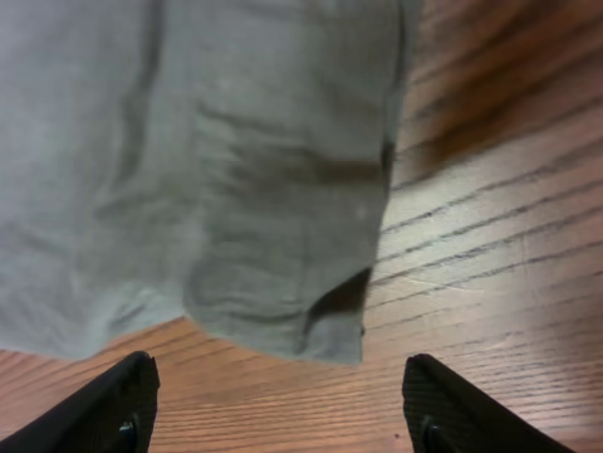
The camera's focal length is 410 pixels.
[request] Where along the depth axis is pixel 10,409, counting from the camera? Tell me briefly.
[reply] Around 29.9 cm.
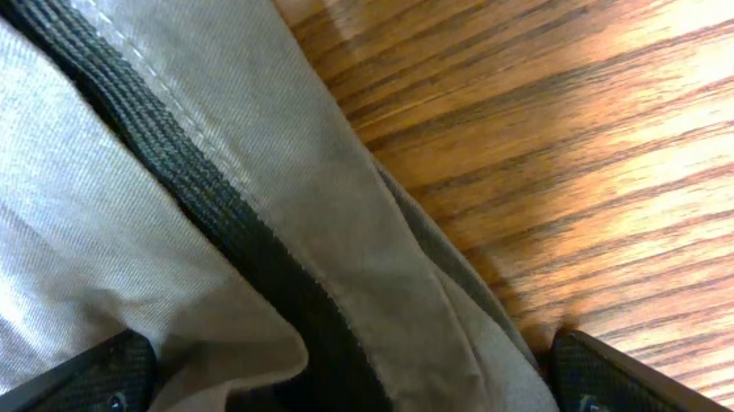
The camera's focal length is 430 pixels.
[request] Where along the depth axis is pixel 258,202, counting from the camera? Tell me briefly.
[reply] Around 7.7 cm.
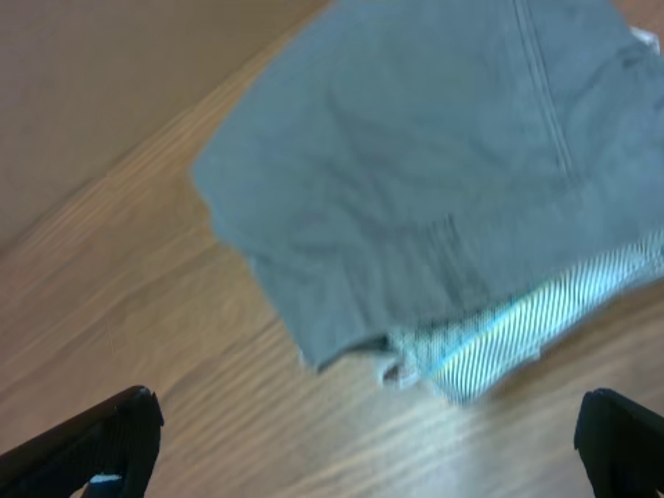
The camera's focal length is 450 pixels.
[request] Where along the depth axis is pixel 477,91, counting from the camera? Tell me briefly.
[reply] Around 24.4 cm.
